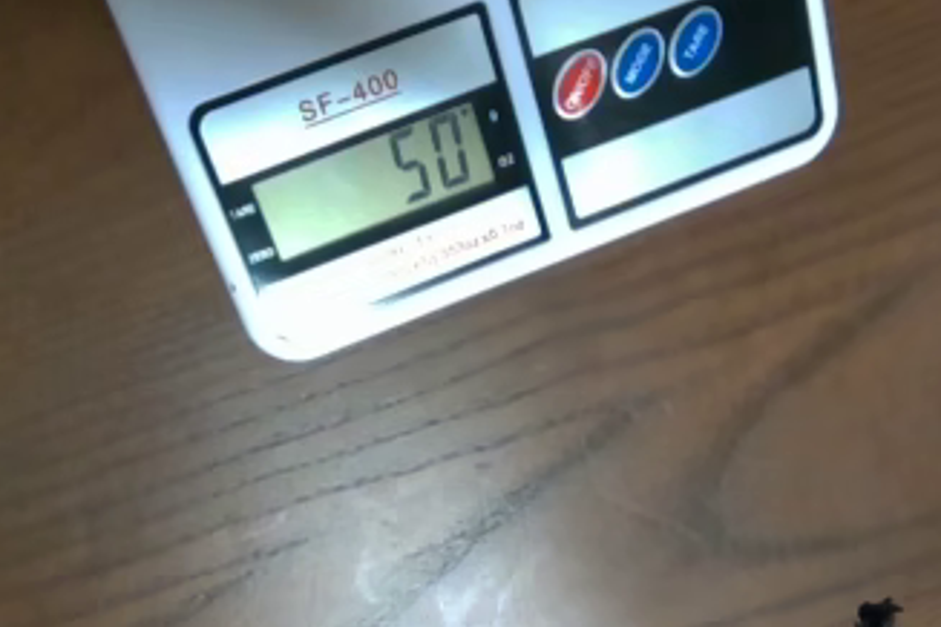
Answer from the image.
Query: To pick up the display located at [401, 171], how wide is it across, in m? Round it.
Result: It's about 0.02 metres across.
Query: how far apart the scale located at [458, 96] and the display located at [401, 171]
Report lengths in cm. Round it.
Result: 2 centimetres or so.
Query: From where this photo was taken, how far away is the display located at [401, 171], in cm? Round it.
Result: I'd estimate 21 centimetres.
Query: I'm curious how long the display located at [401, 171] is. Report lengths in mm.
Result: Approximately 52 millimetres.
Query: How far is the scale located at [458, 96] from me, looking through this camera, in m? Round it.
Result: That's 0.20 metres.
